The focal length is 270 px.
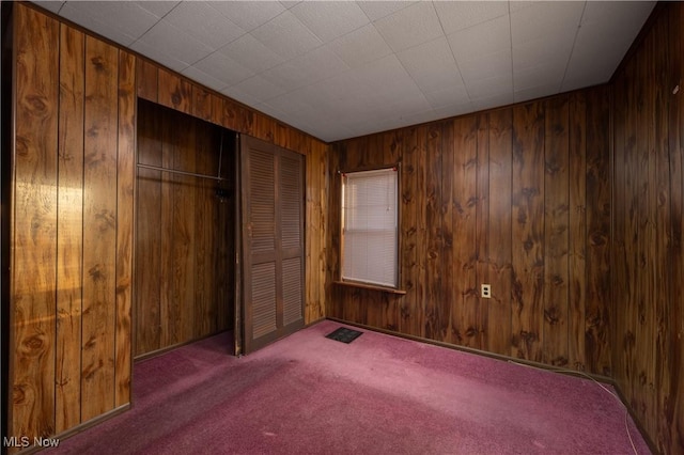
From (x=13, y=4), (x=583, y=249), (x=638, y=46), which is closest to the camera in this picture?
(x=13, y=4)

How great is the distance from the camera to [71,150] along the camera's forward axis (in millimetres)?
1653

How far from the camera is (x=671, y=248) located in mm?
1392

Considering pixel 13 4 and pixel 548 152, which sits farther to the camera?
pixel 548 152

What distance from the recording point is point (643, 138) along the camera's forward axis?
1.70 metres

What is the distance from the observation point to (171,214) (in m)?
2.96

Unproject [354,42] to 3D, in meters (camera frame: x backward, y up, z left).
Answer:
(-1.76, 1.21, -0.08)

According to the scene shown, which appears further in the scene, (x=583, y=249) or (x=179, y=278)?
(x=179, y=278)

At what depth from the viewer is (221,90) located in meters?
2.42

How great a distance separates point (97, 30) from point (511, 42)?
2.63 m

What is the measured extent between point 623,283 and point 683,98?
4.37 feet

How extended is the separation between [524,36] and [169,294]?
12.5 feet

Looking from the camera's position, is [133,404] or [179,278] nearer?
[133,404]

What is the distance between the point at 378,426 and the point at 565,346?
74.0 inches

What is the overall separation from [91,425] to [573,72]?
4199mm

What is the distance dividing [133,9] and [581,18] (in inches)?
99.8

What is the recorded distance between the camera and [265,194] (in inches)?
118

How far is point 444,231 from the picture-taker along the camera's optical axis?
2.98 m

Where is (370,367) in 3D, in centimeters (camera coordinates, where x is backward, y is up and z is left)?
(-252, -131, -26)

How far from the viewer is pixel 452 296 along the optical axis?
2.92 m

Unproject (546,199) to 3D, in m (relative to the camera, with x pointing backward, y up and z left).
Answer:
(-2.49, 0.26, -1.89)

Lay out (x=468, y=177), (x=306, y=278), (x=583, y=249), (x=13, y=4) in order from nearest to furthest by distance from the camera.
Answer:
(x=13, y=4)
(x=583, y=249)
(x=468, y=177)
(x=306, y=278)

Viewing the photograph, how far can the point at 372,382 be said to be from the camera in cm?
228
